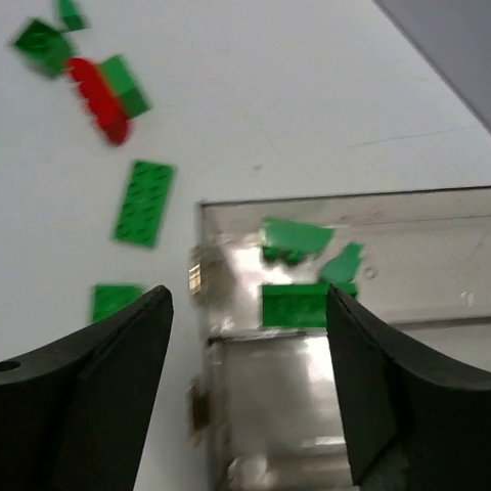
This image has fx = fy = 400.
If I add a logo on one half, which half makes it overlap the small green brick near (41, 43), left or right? left
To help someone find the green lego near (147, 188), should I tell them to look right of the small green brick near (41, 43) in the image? yes
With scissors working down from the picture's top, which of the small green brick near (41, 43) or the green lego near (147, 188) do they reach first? the small green brick
